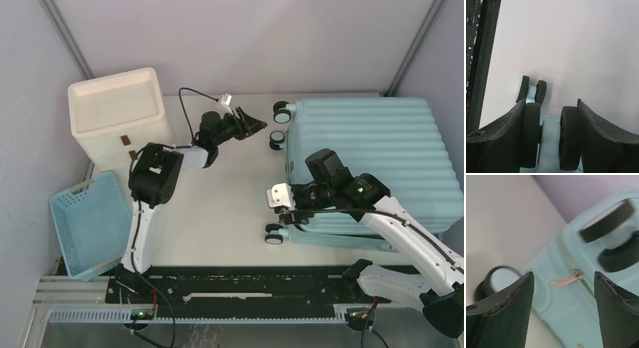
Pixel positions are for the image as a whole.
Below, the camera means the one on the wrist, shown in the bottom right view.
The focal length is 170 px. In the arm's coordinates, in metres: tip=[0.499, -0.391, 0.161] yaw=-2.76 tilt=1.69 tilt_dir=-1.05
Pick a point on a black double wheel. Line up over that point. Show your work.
Black double wheel: pixel (627, 248)
Spot straight below the gripper: (483, 327)
Error right in the image ≈ 0.023 m
Error up in the image ≈ 0.012 m
Image right, in the arm's axes = (cos(yaw), sin(yaw)) = (cos(-2.76), sin(-2.76)) = (-0.928, -0.372)
Image up, in the arm's axes = (-sin(yaw), cos(yaw)) = (0.372, -0.928)
Move = error right × image right + error up × image up = 0.023 × (-0.928, -0.372) + 0.012 × (0.372, -0.928) = (-0.017, -0.020) m
New position = tip + move = (0.499, -0.391) + (-0.017, -0.020) = (0.482, -0.411) m
Length of the move = √((-0.017)² + (-0.020)²) = 0.026 m
Lined up to begin with (within 0.02 m)? 0.026 ≥ 0.02, so no
